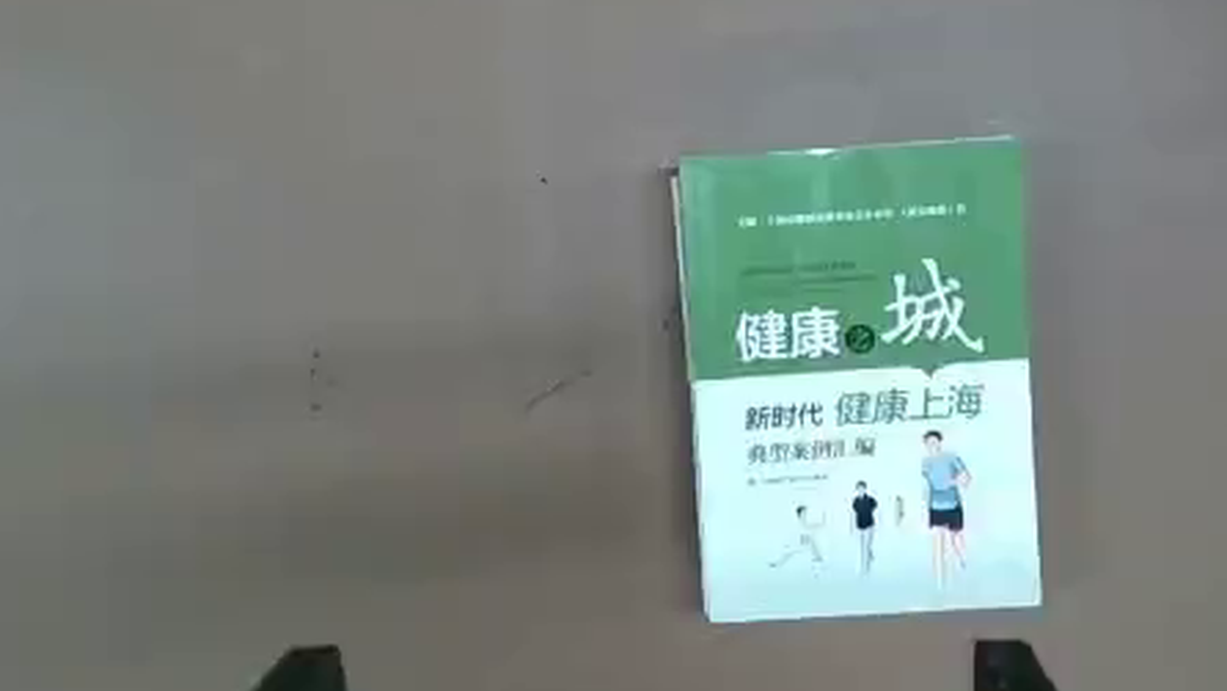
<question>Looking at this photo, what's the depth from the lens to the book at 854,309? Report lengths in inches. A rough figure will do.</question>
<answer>It's about 21in away.</answer>
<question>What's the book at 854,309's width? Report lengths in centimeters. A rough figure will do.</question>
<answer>Around 17cm, I'd say.</answer>
